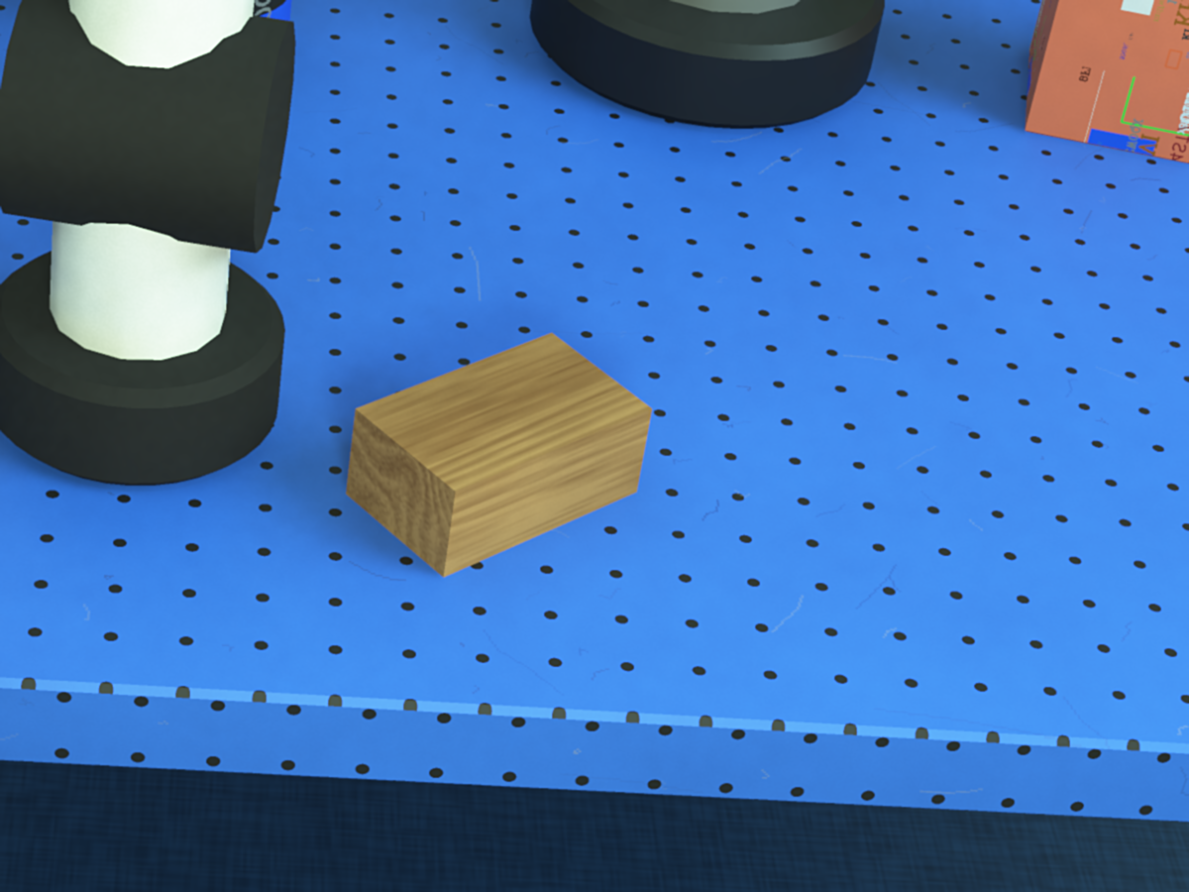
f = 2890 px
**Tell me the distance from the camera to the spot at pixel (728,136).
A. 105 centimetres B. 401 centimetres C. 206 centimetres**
A. 105 centimetres

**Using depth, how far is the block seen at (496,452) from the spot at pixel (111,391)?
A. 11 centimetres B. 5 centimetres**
A. 11 centimetres

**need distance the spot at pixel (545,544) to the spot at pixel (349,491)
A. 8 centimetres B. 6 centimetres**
B. 6 centimetres

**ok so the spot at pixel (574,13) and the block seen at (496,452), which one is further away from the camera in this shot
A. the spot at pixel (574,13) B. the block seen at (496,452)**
A. the spot at pixel (574,13)

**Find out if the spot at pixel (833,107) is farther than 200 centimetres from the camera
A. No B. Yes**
A. No

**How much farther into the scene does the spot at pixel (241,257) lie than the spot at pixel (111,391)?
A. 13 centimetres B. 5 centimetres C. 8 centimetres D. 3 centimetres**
A. 13 centimetres

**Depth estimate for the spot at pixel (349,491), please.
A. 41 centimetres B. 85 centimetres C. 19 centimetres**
B. 85 centimetres

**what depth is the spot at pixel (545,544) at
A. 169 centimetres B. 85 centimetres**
B. 85 centimetres

